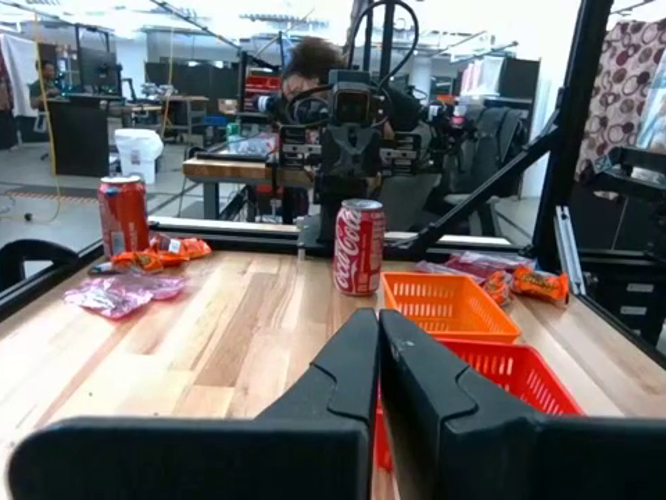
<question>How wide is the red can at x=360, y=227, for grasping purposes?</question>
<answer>6.3 centimetres.</answer>
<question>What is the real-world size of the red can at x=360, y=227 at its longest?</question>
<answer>12.7 centimetres.</answer>
